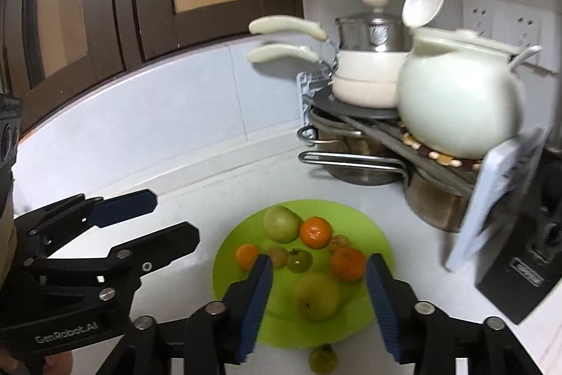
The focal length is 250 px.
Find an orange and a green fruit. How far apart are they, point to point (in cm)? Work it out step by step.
Orange: pixel (316, 232), depth ≈ 30.9 cm
Green fruit: pixel (282, 223), depth ≈ 31.4 cm
Offset across the image ≈ 4.4 cm
Depth offset = 31.4 − 30.9 = 0.5 cm
Straight-line distance = √(offset across the image² + depth offset²) = √(4.4² + 0.5²) = 4.4 cm
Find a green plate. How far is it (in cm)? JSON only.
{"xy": [285, 328], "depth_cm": 23.0}
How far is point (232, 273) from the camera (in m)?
0.289
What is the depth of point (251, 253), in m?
0.291
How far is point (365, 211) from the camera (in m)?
0.384
